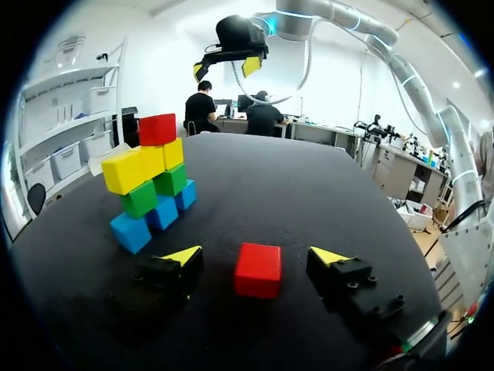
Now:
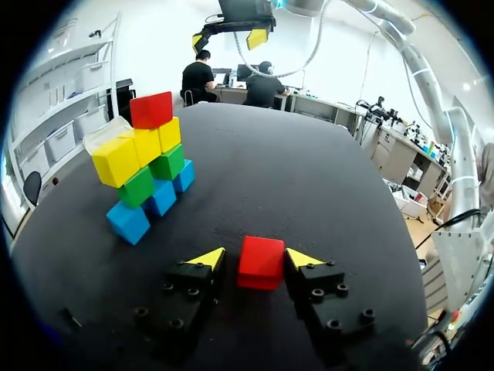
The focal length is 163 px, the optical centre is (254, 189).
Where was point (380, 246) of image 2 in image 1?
[384, 253]
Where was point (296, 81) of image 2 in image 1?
[295, 109]
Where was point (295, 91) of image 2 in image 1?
[294, 119]
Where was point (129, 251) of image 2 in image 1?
[128, 259]
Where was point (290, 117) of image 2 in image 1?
[290, 142]
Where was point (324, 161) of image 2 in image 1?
[322, 180]
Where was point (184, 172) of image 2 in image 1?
[186, 191]
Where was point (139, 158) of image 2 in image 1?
[144, 171]
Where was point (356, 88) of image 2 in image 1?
[352, 110]
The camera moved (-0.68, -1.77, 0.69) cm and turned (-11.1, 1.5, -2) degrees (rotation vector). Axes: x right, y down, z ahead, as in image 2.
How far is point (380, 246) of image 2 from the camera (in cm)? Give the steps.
Same point in image 1: (384, 253)
Lens distortion: too large to triangulate
Depth ≈ 14.5 cm
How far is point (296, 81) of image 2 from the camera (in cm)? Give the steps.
Same point in image 1: (295, 109)
Lens distortion: too large to triangulate
Depth ≈ 222.4 cm
